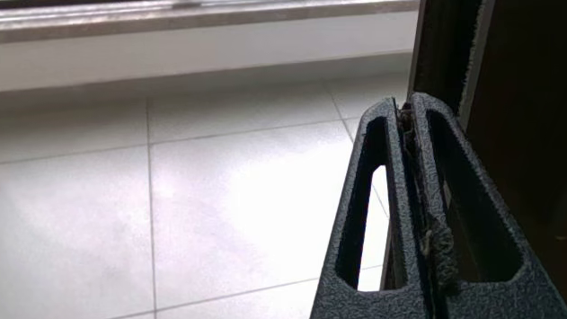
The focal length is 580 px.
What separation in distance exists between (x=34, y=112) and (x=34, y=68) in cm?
13.3

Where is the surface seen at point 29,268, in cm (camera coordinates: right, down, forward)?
(-58.3, 25.1, 142.7)

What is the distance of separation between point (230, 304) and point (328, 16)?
3.238 feet

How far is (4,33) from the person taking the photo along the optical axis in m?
1.717

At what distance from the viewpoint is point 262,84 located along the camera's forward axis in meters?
1.952

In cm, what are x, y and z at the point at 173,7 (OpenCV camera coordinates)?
(-33.3, -46.8, 180.6)

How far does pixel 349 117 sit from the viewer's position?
182.5 cm

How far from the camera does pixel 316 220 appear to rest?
1.515 metres

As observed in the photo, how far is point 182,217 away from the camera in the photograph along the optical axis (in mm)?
1535

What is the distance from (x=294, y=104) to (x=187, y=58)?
0.369m

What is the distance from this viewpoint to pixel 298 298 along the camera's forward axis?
134.3 cm

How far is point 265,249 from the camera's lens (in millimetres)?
1453

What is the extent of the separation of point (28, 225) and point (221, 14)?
79.6cm

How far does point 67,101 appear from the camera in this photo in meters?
1.877

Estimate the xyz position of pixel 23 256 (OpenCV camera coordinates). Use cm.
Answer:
(-60.6, 22.8, 145.4)

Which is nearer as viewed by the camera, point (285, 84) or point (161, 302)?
point (161, 302)

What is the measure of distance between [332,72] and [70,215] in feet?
3.117

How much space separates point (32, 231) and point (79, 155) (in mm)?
272

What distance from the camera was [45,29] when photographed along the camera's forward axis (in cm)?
172.9
